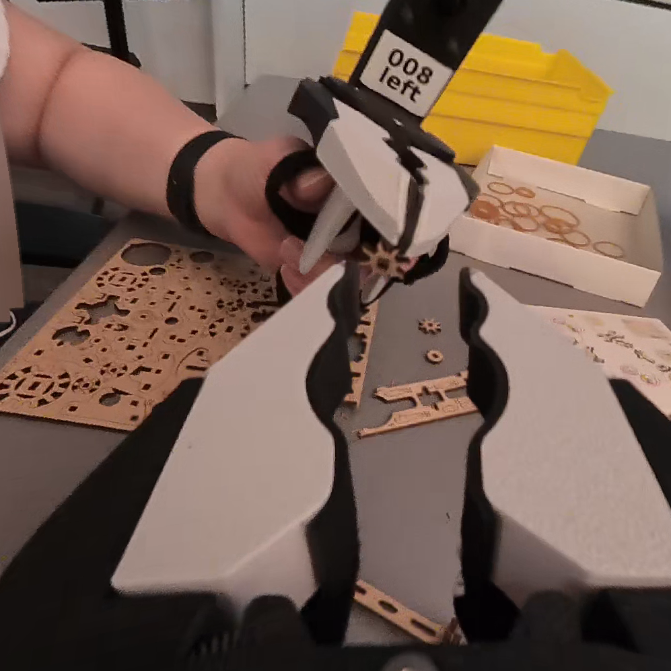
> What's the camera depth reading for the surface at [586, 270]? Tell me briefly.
Maybe 396 millimetres.
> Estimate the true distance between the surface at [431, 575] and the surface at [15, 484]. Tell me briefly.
Looks like 182 millimetres.
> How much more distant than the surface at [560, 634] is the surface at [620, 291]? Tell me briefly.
About 339 millimetres.
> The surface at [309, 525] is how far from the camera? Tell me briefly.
Estimated at 72 millimetres.
